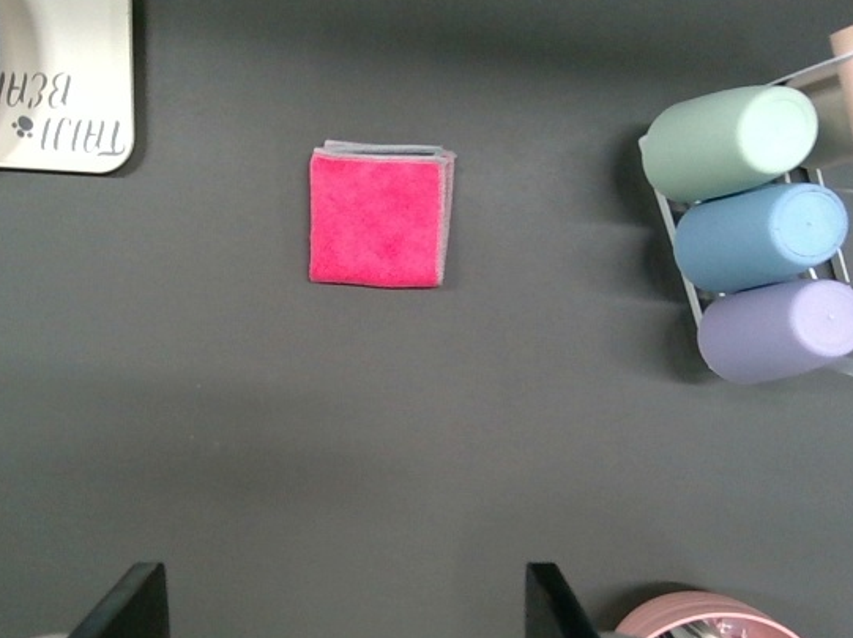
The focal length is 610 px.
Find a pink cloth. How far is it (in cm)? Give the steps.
Pixel: (379, 197)
Edges: (375, 285), (383, 147)
Size in the image = √((383 − 375)² + (285 − 147)²) = 138 px
True size ≈ 12.1 cm
Depth = focal length × true size ÷ size in the image = 610 × 12.1 ÷ 138 = 53.5 cm
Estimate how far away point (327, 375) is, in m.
0.59
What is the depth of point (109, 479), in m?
0.63
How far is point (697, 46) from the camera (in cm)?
51.1
